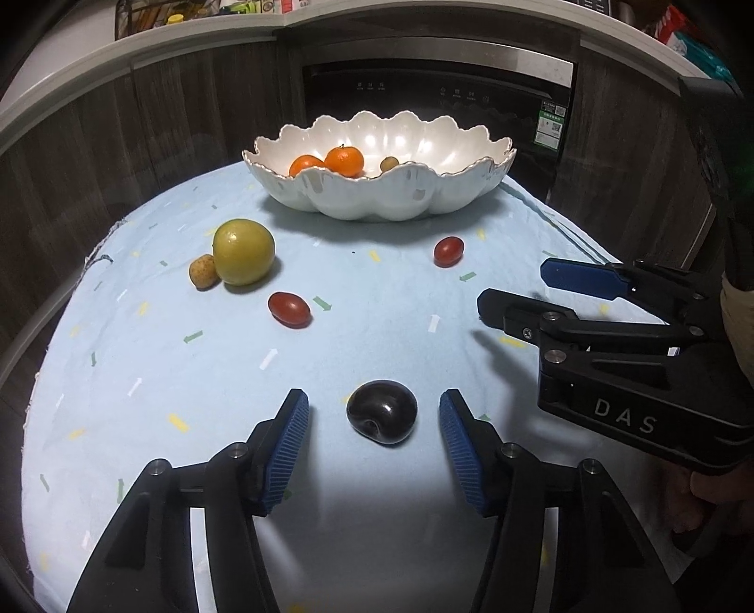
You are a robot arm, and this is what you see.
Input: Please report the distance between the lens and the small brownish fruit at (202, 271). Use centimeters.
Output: Estimated at 18.5 cm.
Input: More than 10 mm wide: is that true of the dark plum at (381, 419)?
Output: Yes
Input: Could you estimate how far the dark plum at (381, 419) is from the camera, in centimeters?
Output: Estimated at 10.8 cm.
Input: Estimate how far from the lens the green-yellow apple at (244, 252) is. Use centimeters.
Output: Estimated at 17.0 cm.
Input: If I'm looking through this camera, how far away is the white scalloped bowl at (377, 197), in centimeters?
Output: 19.1 cm.
